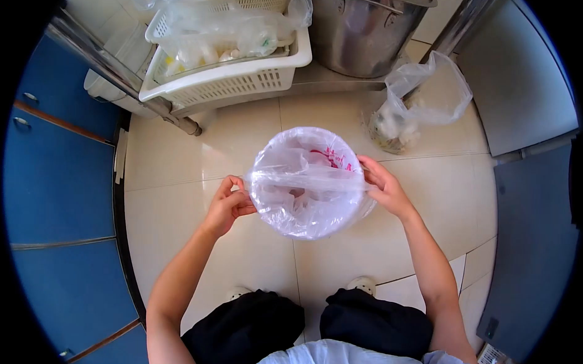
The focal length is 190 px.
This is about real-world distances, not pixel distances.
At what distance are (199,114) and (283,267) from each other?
1.958 feet

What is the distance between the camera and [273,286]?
552mm

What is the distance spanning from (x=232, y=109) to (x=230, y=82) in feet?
0.896

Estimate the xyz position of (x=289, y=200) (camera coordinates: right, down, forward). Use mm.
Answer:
(-4, 37, 387)

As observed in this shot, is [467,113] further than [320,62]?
Yes

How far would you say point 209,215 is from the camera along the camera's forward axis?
1.063 ft

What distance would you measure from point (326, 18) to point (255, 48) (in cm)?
20.3

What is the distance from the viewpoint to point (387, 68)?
365mm

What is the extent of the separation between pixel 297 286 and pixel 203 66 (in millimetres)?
630

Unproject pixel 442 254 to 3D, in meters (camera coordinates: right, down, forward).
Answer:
(0.286, 0.139, 0.257)

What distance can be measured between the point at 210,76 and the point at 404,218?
0.429 metres

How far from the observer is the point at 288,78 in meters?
0.350

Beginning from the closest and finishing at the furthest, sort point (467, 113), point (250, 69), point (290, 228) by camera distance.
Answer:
1. point (250, 69)
2. point (290, 228)
3. point (467, 113)

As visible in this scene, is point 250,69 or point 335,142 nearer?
point 250,69

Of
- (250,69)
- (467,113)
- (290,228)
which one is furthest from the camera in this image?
(467,113)

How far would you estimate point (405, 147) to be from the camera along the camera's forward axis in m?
0.494

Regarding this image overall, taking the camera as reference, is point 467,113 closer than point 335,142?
No

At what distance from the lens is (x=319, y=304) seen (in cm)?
49.2

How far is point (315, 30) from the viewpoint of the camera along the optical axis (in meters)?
0.331

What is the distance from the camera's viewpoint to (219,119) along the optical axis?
612 millimetres

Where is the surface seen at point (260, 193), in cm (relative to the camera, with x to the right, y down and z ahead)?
(-5.7, 2.1, 34.2)

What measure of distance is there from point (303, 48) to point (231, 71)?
12.7cm

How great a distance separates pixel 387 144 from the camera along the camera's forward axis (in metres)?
0.490
